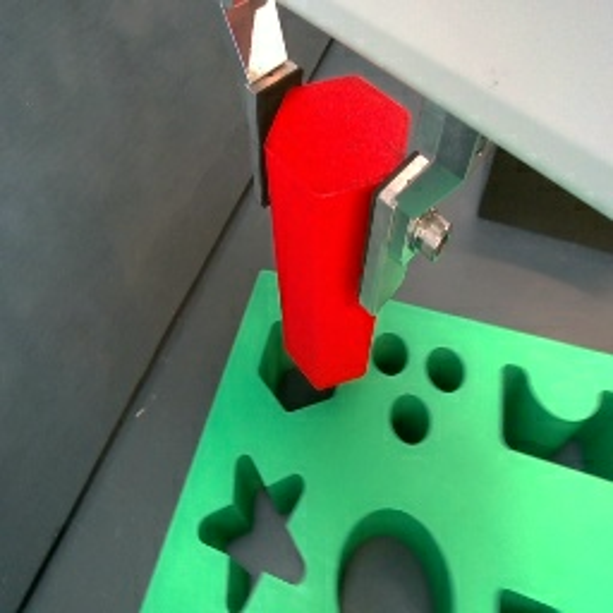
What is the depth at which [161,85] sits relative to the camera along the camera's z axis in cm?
32.1

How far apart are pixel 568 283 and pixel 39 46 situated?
41.5 cm

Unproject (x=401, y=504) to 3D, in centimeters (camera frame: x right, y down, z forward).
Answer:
(5.0, 7.2, 18.5)

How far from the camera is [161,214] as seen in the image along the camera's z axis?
0.308 meters

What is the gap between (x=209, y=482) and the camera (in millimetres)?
200

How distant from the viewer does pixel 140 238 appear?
0.295m

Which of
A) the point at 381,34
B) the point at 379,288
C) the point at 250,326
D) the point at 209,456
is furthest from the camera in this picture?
the point at 250,326

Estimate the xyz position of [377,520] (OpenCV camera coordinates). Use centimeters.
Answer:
(4.1, 8.4, 19.8)

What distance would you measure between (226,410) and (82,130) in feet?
0.644

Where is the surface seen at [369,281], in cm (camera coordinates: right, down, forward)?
(2.4, -0.7, 13.0)

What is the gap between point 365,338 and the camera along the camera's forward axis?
16.6 cm

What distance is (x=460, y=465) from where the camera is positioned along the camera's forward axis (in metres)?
0.190

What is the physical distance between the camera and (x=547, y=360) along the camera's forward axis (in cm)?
20.9

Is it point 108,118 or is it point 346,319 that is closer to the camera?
point 346,319

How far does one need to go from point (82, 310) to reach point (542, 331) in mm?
331

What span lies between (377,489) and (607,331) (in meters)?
0.206

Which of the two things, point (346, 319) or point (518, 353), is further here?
point (518, 353)

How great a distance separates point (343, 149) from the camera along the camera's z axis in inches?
4.71

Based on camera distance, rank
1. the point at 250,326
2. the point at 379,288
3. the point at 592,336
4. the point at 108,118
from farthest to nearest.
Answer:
1. the point at 108,118
2. the point at 592,336
3. the point at 250,326
4. the point at 379,288

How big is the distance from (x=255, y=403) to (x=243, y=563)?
0.075m

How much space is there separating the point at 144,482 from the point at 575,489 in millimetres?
251

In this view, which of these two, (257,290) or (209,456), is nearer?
(209,456)

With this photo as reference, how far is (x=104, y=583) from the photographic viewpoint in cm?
22.9
